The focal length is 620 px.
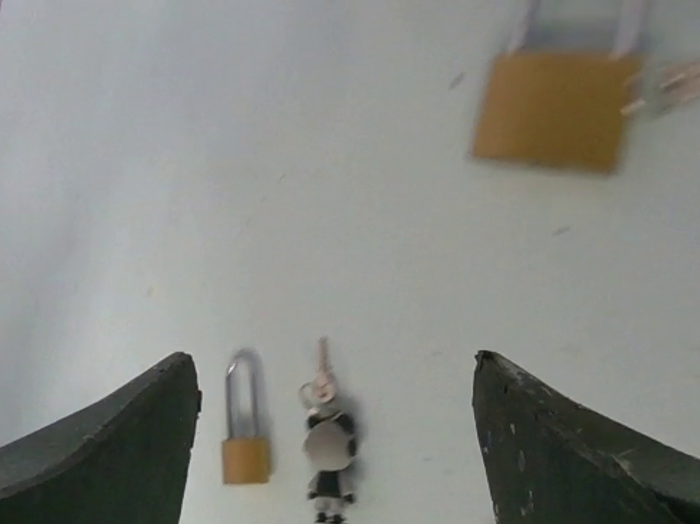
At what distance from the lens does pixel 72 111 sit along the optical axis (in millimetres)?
498

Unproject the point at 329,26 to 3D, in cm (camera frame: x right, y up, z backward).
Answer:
(-1.2, 13.8, -37.2)

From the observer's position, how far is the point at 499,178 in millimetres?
305

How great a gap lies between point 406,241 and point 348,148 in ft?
0.220

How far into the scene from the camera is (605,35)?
11.33 inches

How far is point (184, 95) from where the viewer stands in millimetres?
431

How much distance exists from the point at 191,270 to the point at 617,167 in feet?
0.855

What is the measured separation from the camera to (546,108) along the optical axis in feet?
0.925

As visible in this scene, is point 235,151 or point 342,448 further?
point 235,151

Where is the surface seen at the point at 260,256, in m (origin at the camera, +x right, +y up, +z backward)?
(-0.054, 0.003, -0.376)

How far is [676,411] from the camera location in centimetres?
25.2

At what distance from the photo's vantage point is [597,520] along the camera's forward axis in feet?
0.259

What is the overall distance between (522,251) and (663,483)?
227 mm

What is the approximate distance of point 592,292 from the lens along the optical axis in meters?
0.275

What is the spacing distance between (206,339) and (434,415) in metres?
0.161

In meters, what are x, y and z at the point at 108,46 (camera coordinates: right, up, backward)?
(-0.187, 0.166, -0.482)

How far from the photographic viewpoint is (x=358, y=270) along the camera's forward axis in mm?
339

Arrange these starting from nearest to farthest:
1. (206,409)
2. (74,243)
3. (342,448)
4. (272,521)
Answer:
(342,448) → (272,521) → (206,409) → (74,243)

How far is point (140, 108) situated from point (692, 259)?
0.371 metres

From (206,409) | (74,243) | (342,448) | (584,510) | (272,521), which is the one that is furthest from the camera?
(74,243)

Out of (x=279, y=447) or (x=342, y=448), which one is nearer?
(x=342, y=448)

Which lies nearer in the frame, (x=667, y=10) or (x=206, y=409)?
(x=667, y=10)

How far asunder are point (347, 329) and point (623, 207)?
0.491 ft
